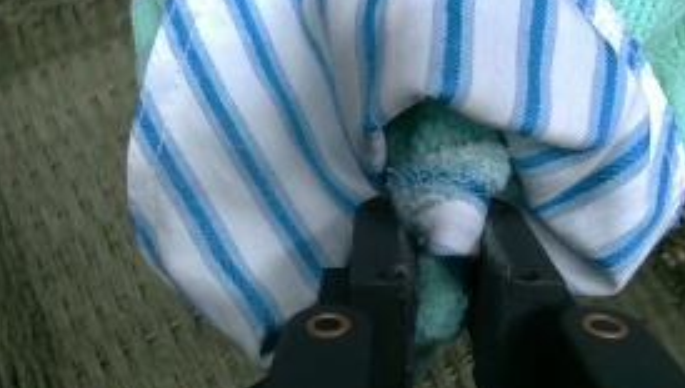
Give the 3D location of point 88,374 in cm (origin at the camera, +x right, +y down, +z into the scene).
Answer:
(-10.6, 7.6, 23.5)

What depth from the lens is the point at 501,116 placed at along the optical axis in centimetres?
7.9

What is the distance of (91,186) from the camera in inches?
10.60

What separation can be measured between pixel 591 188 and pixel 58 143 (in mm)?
265

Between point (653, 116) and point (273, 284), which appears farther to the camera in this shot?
point (273, 284)

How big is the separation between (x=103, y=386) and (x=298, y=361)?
0.202 metres

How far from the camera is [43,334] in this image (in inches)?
9.49

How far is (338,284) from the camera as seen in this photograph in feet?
0.283

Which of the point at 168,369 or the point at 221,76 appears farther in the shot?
the point at 168,369

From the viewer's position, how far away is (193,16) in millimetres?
98

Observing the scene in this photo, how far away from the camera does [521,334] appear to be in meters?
0.075

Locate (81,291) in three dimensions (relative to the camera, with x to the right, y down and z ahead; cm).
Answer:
(-11.5, 4.4, 24.9)

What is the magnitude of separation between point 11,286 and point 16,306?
1.0 cm

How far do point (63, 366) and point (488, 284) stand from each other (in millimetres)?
215

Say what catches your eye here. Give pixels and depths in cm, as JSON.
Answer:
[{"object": "striped cloth", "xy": [268, 141], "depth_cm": 10.0}]

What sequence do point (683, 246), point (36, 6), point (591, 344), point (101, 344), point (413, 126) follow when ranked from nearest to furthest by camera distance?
point (591, 344) → point (413, 126) → point (683, 246) → point (101, 344) → point (36, 6)

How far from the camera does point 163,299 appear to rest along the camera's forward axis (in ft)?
0.807

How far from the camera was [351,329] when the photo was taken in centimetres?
7.1
